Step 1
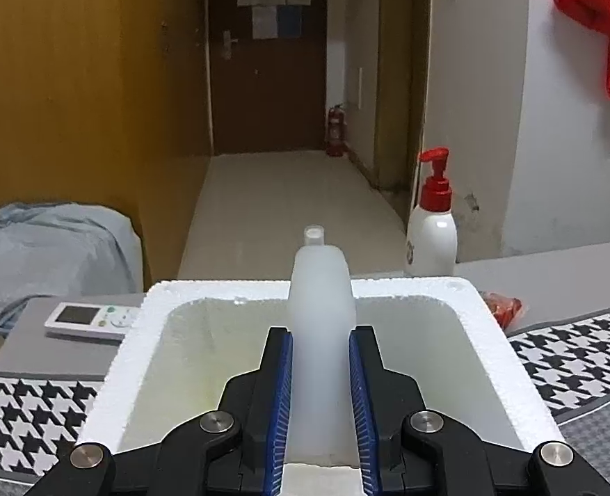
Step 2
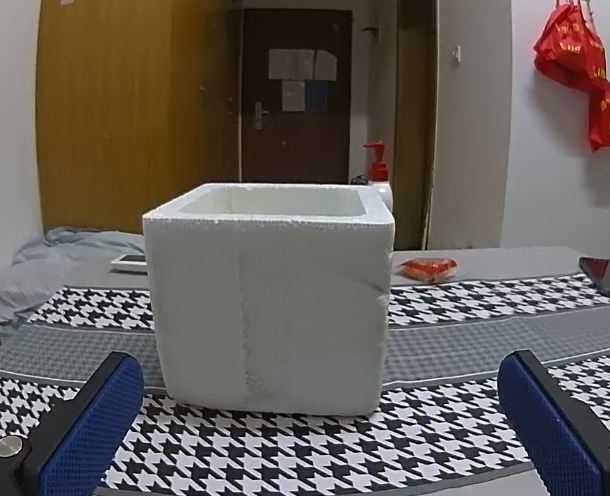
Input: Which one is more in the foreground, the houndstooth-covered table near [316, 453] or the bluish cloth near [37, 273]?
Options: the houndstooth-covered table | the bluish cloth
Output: the houndstooth-covered table
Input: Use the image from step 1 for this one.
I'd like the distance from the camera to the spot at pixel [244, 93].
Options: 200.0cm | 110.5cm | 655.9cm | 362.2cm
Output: 362.2cm
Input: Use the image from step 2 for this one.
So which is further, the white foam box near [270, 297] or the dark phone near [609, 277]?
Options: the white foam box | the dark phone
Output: the dark phone
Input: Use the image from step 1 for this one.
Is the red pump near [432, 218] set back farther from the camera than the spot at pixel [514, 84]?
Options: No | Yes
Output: No
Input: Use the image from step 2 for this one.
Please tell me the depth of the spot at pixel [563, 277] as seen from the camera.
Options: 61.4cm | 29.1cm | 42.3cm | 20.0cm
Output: 61.4cm
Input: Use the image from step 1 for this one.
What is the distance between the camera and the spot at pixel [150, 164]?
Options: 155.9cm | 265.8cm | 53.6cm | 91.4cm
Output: 155.9cm
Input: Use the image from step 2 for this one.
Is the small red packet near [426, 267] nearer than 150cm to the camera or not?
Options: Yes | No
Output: Yes
